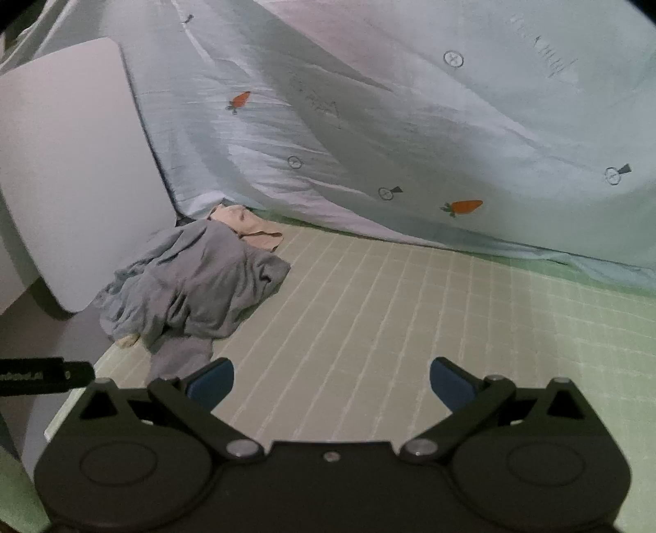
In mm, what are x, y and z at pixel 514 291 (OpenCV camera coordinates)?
(294, 17, 436)

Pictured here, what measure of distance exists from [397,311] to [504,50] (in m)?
0.405

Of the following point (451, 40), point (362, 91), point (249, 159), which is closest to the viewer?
point (451, 40)

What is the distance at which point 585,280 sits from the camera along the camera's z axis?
1.400 ft

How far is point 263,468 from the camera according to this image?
0.048 meters

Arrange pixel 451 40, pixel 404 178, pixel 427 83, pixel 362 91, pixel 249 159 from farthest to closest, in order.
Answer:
pixel 249 159 > pixel 404 178 > pixel 362 91 > pixel 427 83 > pixel 451 40

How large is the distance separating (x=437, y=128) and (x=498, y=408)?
1.369 feet

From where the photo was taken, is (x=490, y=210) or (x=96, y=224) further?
(x=96, y=224)

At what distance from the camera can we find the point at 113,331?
449mm

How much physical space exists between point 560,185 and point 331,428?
436 millimetres

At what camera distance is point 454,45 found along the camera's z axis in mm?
293

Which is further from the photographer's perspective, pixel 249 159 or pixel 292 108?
pixel 249 159

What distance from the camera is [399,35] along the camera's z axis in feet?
1.047

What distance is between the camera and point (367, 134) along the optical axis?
454 millimetres

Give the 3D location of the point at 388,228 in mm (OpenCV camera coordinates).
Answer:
(101, -100, 562)

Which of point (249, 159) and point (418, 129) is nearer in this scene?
point (418, 129)

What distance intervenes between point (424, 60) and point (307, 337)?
42.5cm

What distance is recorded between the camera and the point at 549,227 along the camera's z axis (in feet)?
1.285

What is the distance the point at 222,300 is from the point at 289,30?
0.480m

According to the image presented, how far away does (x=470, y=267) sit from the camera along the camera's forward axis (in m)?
0.491

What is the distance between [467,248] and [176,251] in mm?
533

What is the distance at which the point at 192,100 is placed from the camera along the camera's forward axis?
1.923ft

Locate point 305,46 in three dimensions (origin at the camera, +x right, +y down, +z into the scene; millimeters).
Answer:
(-49, -393, 399)
